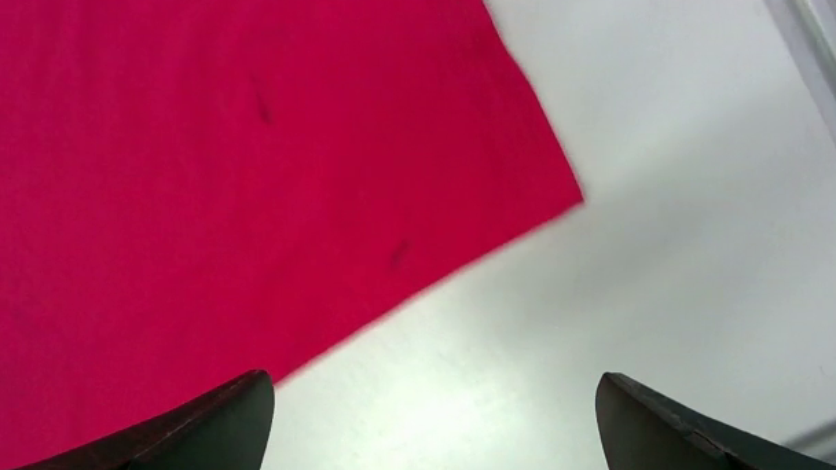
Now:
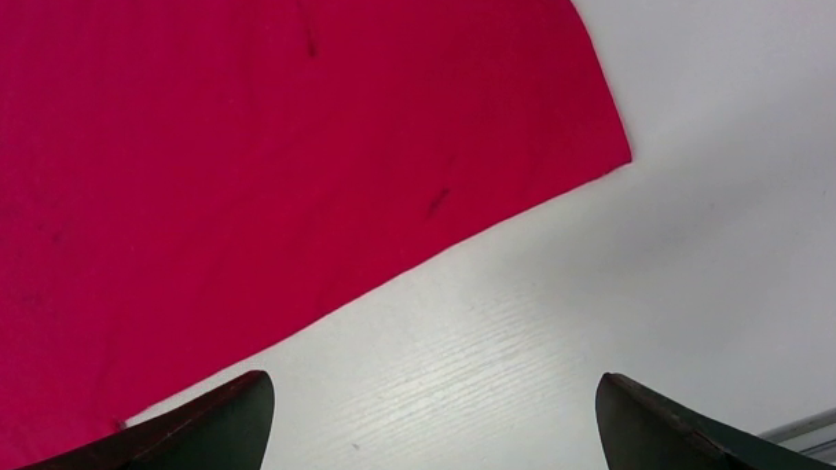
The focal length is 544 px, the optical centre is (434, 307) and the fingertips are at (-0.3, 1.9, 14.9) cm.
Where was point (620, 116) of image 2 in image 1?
[569, 161]
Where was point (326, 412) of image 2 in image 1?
out of view
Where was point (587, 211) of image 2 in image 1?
[545, 249]
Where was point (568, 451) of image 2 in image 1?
out of view
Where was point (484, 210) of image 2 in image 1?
[443, 260]
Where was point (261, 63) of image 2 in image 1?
[218, 135]
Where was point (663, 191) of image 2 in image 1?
[617, 226]
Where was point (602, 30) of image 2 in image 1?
[547, 86]
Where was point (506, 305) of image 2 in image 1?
[475, 350]
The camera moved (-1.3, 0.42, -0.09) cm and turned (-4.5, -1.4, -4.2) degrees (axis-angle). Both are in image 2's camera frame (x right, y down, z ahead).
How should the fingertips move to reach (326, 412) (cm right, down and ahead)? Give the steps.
Same point in image 1: out of view, so can't triangulate
Estimated depth ≈ 37.1 cm
Right of the camera = (x - centre x) * depth / focal length = (326 - 434) * 37.1 / 544 = -7.4 cm
Down from the camera = (y - centre y) * depth / focal length = (412 - 307) * 37.1 / 544 = 7.2 cm
Offset = (right, down, depth) - fingertips = (-7.4, 7.2, 37.1) - (-0.3, 1.9, 14.9) = (-7.1, 5.3, 22.2) cm
Would the fingertips close on that exact spot? no
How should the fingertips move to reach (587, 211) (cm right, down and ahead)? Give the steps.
Same point in image 1: (545, 249)
Lens distortion: small, but the point shifts too little to triangulate reliably
Estimated depth ≈ 31.3 cm
Right of the camera = (x - centre x) * depth / focal length = (587 - 434) * 31.3 / 544 = 8.8 cm
Down from the camera = (y - centre y) * depth / focal length = (211 - 307) * 31.3 / 544 = -5.5 cm
Offset = (right, down, depth) - fingertips = (8.8, -5.5, 31.3) - (-0.3, 1.9, 14.9) = (9.1, -7.4, 16.4) cm
Would the fingertips close on that exact spot? no
